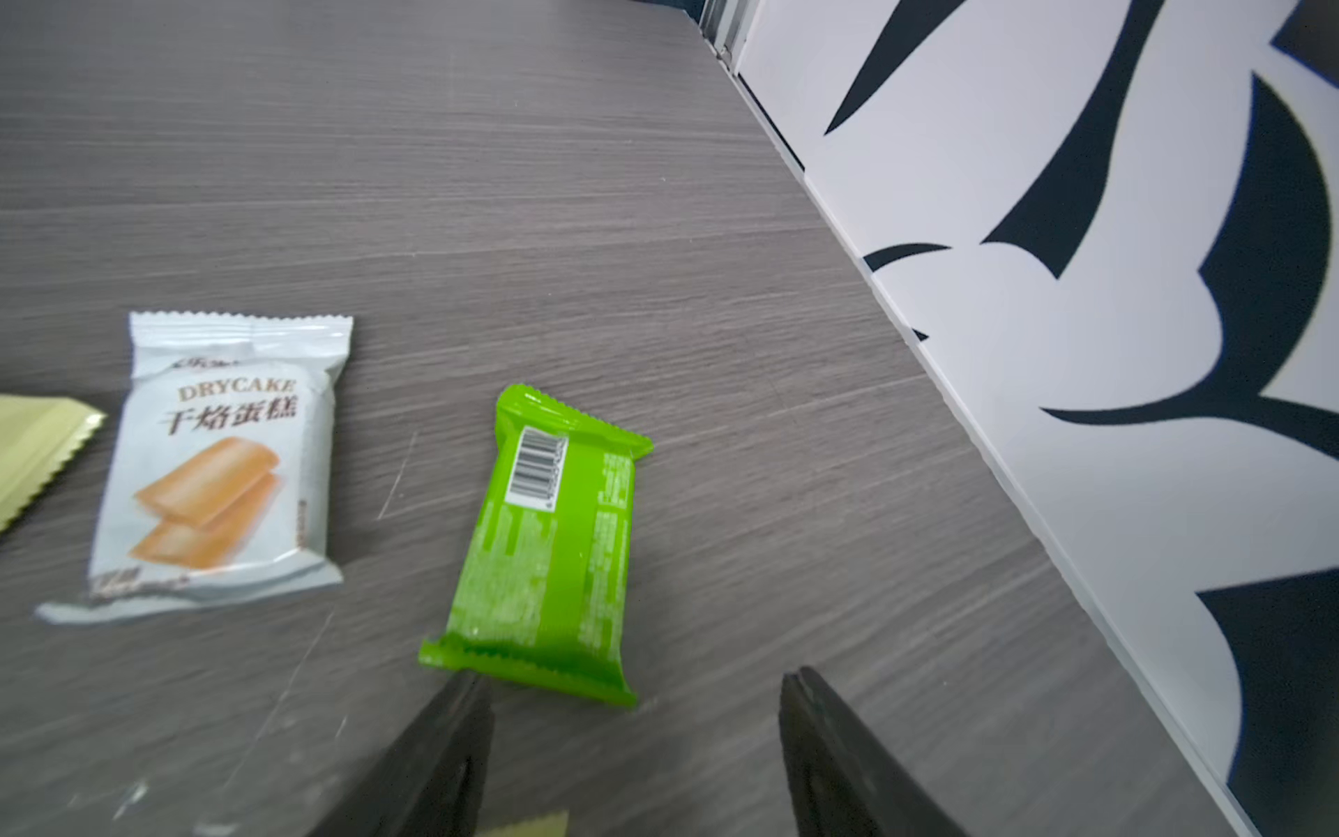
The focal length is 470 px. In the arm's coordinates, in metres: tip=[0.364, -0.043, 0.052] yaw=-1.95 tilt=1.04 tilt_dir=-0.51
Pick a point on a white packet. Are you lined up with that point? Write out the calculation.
White packet: at (211, 518)
Spot straight below the gripper: (628, 699)
Offset right in the image: about -0.106 m
Offset up in the image: about 0.033 m
Image right, in the arm's axes = (cos(yaw), sin(yaw)) = (cos(-1.95), sin(-1.95)) = (-0.370, -0.929)
Image up, in the arm's axes = (-sin(yaw), cos(yaw)) = (0.929, -0.370)
Move = offset right * image right + offset up * image up = -0.106 * (-0.370, -0.929) + 0.033 * (0.929, -0.370) = (0.070, 0.086) m
New position = tip + move = (0.364, -0.043) + (0.070, 0.086) = (0.434, 0.043) m
Length of the move = sqrt(0.070^2 + 0.086^2) = 0.111 m
Lined up (within 0.02 m)? 0.111 >= 0.02, so no
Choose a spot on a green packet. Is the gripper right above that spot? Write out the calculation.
Green packet: at (537, 608)
Spot straight below the gripper: (628, 699)
Offset right in the image: about -0.026 m
Offset up in the image: about 0.019 m
Image right, in the arm's axes = (cos(yaw), sin(yaw)) = (cos(-1.95), sin(-1.95)) = (-0.370, -0.929)
Image up, in the arm's axes = (-sin(yaw), cos(yaw)) = (0.929, -0.370)
Move = offset right * image right + offset up * image up = -0.026 * (-0.370, -0.929) + 0.019 * (0.929, -0.370) = (0.027, 0.017) m
New position = tip + move = (0.364, -0.043) + (0.027, 0.017) = (0.391, -0.026) m
Length of the move = sqrt(0.027^2 + 0.017^2) = 0.032 m
Lined up (within 0.02 m)? 0.032 >= 0.02, so no
